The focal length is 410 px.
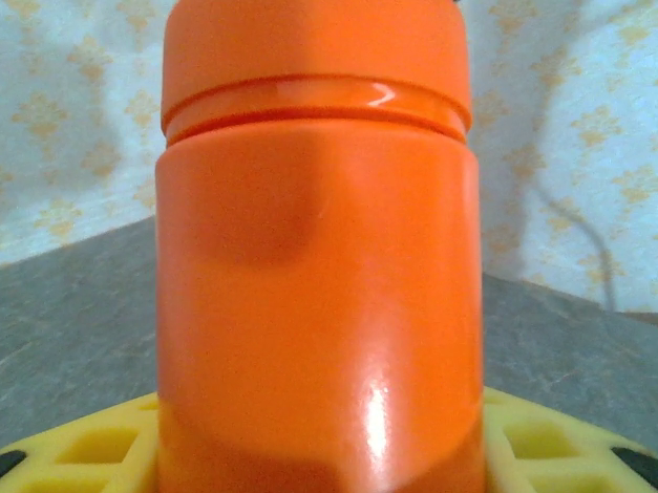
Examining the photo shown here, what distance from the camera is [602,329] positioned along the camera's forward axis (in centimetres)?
50.7

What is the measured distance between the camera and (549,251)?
2.023ft

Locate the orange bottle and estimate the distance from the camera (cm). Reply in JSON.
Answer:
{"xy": [317, 290], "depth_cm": 4.7}

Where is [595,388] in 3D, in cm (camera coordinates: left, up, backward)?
(-26.0, -13.9, -40.3)

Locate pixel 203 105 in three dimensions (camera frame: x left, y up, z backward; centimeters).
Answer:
(1.6, 1.8, -5.1)

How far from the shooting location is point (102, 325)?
0.393 m

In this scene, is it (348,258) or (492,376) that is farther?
(492,376)

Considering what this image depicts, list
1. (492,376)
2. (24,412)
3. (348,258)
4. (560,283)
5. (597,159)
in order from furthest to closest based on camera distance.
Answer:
1. (560,283)
2. (597,159)
3. (492,376)
4. (24,412)
5. (348,258)

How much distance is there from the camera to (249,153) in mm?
47

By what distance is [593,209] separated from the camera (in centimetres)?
57.5

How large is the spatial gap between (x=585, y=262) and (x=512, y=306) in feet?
0.536

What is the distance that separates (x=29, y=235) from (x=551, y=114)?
0.685 meters

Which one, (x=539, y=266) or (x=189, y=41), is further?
(x=539, y=266)

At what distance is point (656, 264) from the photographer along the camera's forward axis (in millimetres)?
564

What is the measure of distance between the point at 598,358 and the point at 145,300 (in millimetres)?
496

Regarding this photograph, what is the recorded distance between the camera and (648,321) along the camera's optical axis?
58.5cm

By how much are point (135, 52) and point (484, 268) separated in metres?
0.600

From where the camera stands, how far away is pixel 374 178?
4.7 centimetres
